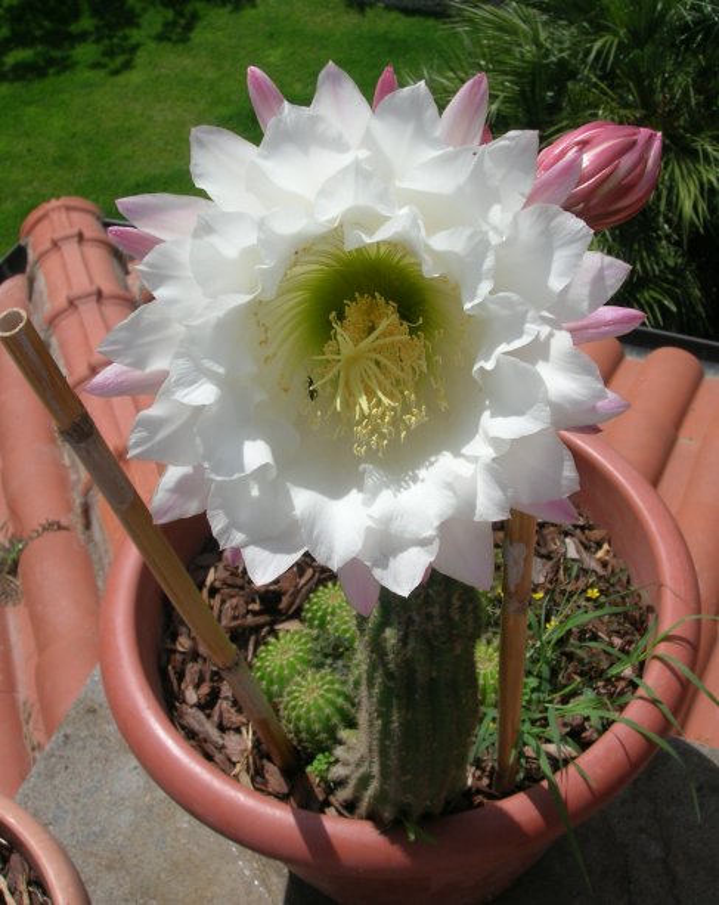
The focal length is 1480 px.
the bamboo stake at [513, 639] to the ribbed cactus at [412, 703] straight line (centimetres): 5.2
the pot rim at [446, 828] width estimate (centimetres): 25.5
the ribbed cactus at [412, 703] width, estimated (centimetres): 5.2
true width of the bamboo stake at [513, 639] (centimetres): 1.0
